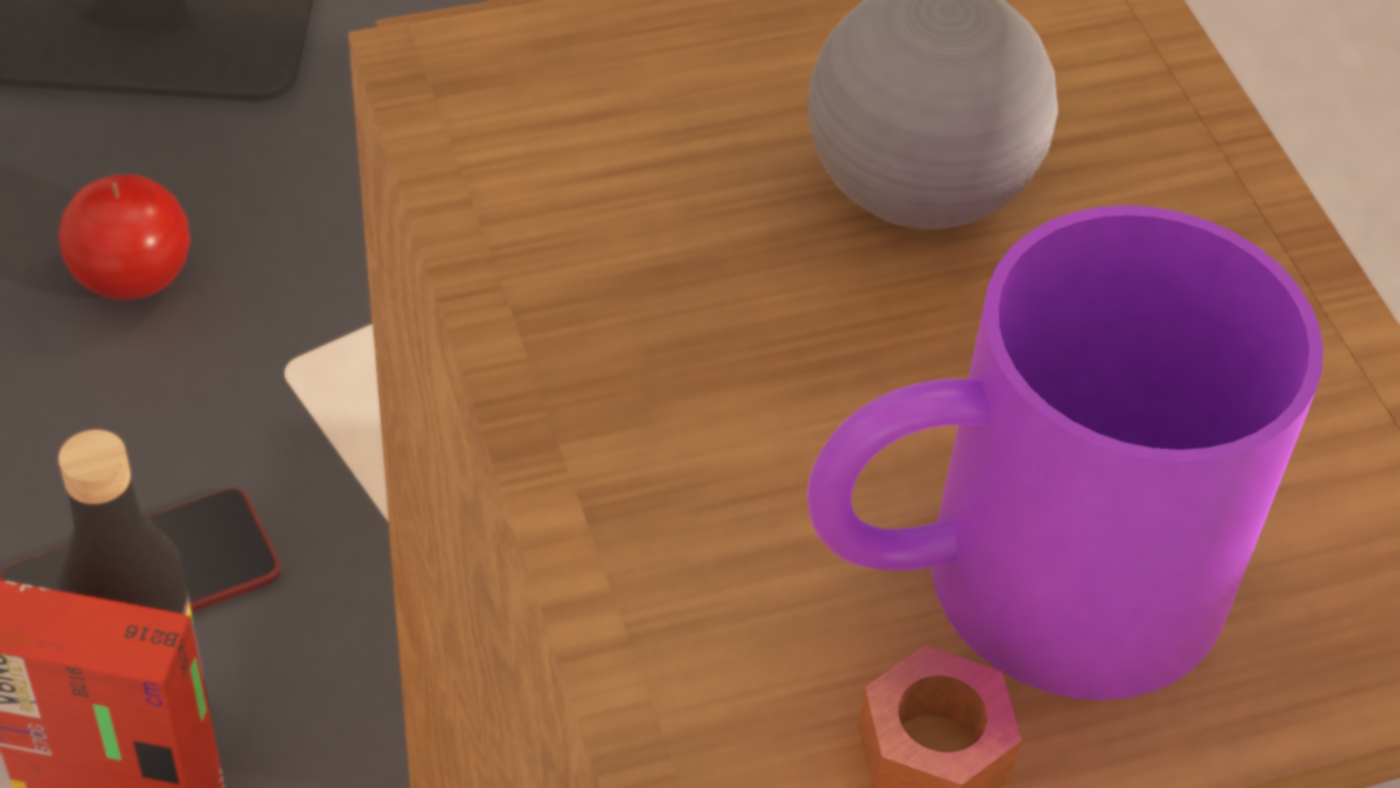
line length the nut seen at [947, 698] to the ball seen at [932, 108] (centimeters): 15.4
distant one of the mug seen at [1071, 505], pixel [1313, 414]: pixel [1313, 414]
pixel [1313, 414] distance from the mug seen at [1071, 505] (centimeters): 13.9
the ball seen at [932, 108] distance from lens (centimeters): 60.8
